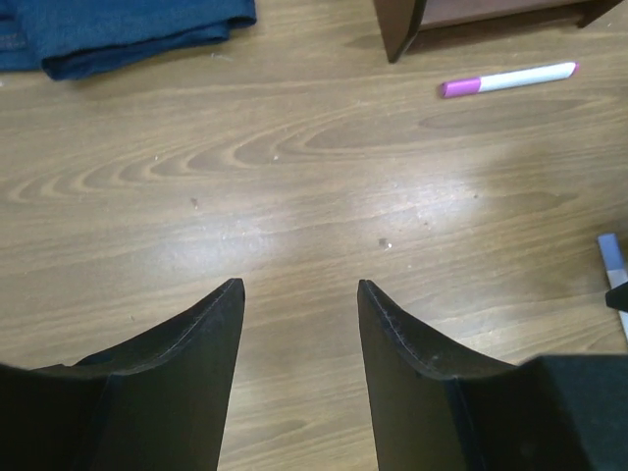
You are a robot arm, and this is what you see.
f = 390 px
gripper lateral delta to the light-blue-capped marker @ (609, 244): 259 mm right
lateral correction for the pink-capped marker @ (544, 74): right
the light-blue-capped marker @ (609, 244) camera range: 327 mm
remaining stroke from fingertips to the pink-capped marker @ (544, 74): 233 mm
